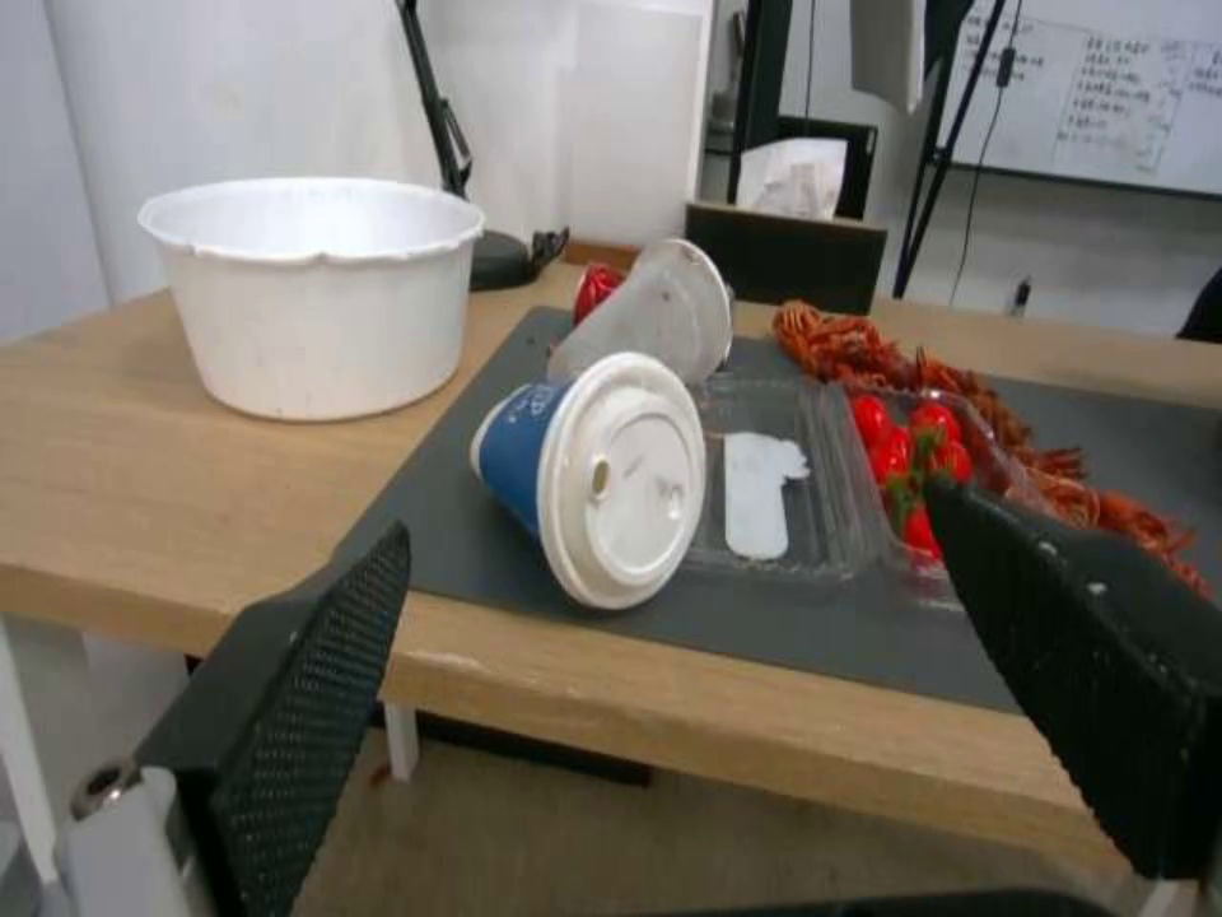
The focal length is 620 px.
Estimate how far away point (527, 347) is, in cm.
54.8
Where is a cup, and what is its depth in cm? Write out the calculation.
Pixel: (668, 313)
Endpoints: (607, 299), (700, 382)
Size in pixels = √((700 − 607)² + (382 − 299)²) = 125 px
True size ≈ 8.8 cm
Distance from the camera = focal length × true size / size in pixels = 620 × 8.8 / 125 = 43.6 cm
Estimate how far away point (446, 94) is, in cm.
81.1
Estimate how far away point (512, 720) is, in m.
0.257
